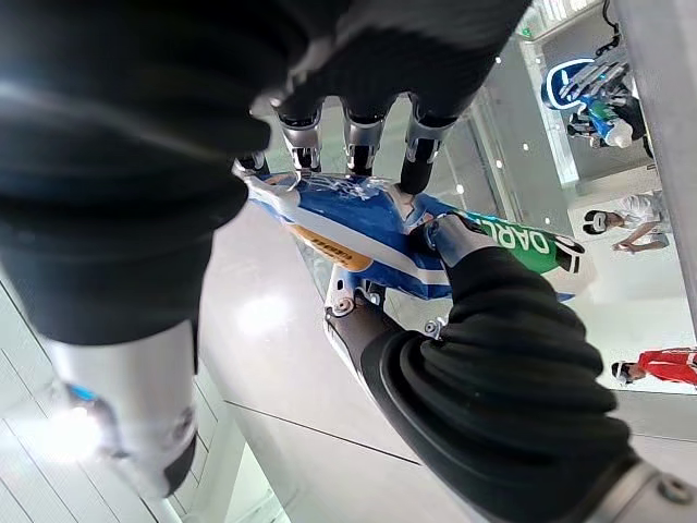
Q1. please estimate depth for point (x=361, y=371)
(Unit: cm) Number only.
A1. 15.3

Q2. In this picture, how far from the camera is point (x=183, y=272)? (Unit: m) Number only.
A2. 0.064

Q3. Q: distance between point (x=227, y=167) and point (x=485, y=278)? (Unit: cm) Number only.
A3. 10.0

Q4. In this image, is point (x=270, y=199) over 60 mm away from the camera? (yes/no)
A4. yes

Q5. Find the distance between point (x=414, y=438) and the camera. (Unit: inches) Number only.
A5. 4.7

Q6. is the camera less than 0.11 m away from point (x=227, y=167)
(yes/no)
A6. yes

